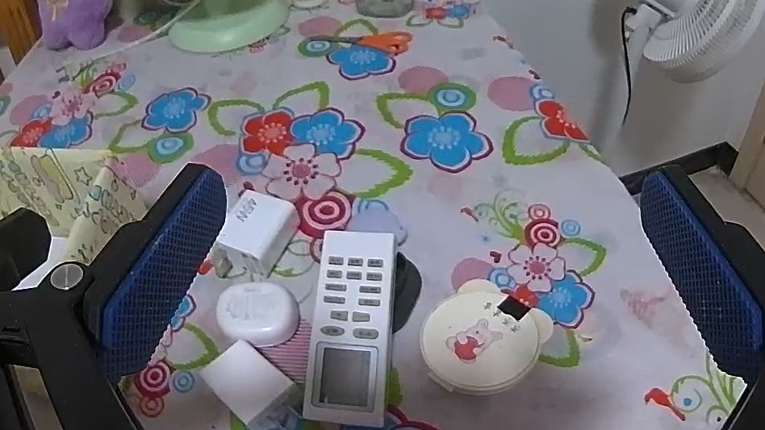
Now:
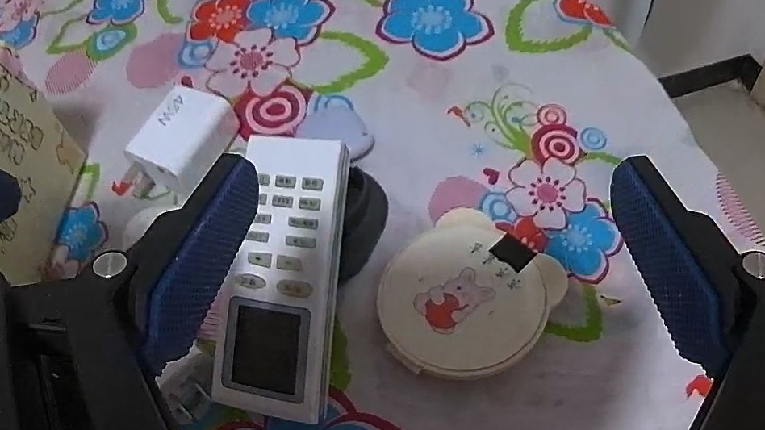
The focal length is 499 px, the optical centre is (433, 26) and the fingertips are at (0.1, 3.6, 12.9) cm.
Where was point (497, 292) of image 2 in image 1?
[504, 334]
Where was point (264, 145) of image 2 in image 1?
[335, 238]
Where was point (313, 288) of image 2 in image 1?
[379, 332]
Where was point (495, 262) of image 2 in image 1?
[501, 315]
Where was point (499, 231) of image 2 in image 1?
[503, 294]
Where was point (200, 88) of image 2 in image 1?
[261, 191]
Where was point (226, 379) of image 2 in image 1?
[315, 400]
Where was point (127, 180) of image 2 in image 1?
[209, 262]
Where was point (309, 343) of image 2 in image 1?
[377, 370]
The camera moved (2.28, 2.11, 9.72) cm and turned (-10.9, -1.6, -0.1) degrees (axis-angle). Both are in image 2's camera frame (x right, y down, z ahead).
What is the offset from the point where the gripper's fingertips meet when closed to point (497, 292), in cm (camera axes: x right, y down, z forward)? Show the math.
Same point in image 1: (504, 334)
Lens distortion: too large to triangulate
Depth ≈ 18.9 cm
Right of the camera ≈ 2.7 cm
Down from the camera ≈ 11.3 cm
Offset = (right, down, depth) − fingertips = (2.7, 11.3, 18.9) − (0.1, 3.6, 12.9) = (2.6, 7.7, 6.0) cm
Between the fingers? no
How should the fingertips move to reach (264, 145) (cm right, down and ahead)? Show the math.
Same point in image 1: (335, 238)
Lens distortion: large, but it has little effect on this depth
Without the rotation = (335, 238) rotated by (10.9, 1.6, 0.1) degrees = (354, 132)
Disparity in x = 354 − 264 = 90 px
Pixels from centre = 354 − 433 = -79 px
Depth = (focal length × move right − pixels from centre × move ahead) / disparity = (499 × 2.28 − (-79) × 9.72) / 90 = (1137.72 − (-767.88)) / 90 = 1905.6 / 90 = 21.2 cm
Right of the camera ≈ -7.7 cm
Down from the camera ≈ 5.4 cm
Offset = (right, down, depth) − fingertips = (-7.7, 5.4, 21.2) − (0.1, 3.6, 12.9) = (-7.8, 1.8, 8.3) cm
Between the fingers? no
